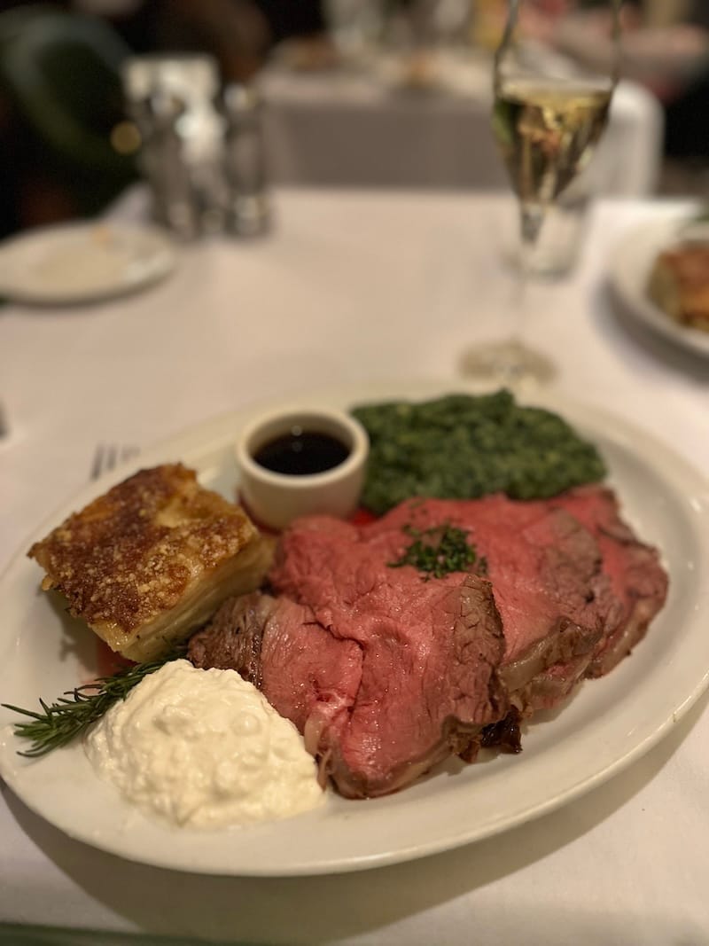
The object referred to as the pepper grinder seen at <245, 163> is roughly 112 millimeters long.
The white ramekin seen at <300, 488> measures 67 millimeters across.
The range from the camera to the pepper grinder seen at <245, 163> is 763 millimeters.
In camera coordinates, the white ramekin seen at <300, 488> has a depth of 490 millimeters.
